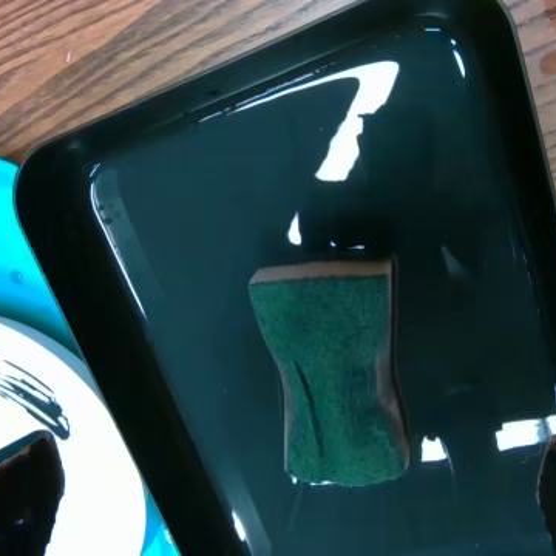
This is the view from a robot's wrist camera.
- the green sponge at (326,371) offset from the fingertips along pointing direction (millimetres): 92
